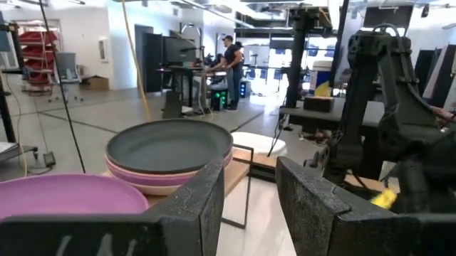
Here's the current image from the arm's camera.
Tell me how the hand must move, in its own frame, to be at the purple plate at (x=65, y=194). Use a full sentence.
The TCP reaches the purple plate at (x=65, y=194) after a tool-frame translation of 20.6 cm left, 11.0 cm down and 13.3 cm forward.
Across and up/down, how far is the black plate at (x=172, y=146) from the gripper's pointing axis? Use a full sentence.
To center the black plate at (x=172, y=146) on the tool axis, the gripper moves 11.1 cm left and 10.7 cm down.
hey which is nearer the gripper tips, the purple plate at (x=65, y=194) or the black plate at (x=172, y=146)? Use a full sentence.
Between the black plate at (x=172, y=146) and the purple plate at (x=65, y=194), the end-of-arm tool is nearest to the purple plate.
